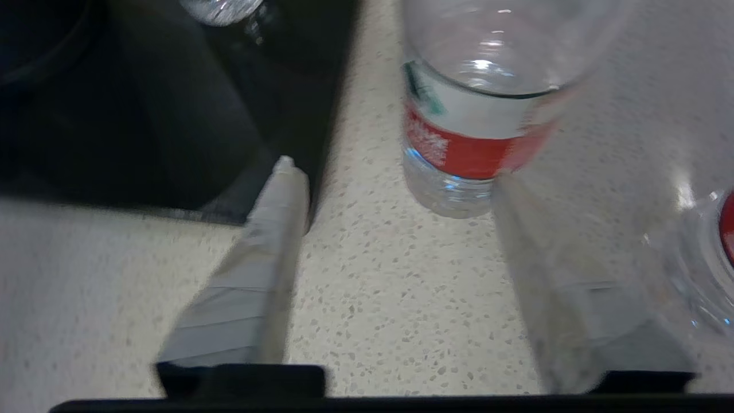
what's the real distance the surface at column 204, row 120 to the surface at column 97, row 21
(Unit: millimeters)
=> 130 mm
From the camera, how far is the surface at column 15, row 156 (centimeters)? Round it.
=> 24 cm
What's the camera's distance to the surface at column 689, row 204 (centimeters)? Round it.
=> 19 cm
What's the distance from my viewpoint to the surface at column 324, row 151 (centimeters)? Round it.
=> 22 cm
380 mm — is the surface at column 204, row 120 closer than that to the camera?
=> yes
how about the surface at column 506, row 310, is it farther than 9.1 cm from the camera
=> yes
